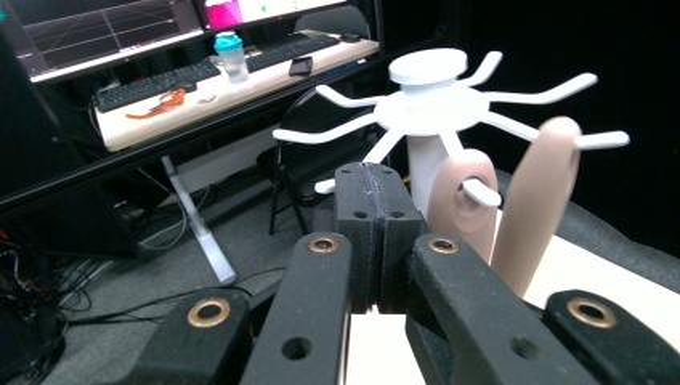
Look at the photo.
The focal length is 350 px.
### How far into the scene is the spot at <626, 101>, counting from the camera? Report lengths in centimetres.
In this image, the depth of the spot at <626, 101> is roughly 107.0 centimetres.

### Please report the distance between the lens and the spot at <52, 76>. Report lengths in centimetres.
Looking through the camera, the spot at <52, 76> is about 116.4 centimetres away.

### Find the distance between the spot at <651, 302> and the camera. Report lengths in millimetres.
From the lens, the spot at <651, 302> is about 485 millimetres away.

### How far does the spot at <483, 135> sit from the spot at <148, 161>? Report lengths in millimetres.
Between the spot at <148, 161> and the spot at <483, 135>, the distance is 1347 millimetres.

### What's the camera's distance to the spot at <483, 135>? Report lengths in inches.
Measured from the camera, the spot at <483, 135> is 62.1 inches away.

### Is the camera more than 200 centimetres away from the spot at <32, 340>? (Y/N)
N

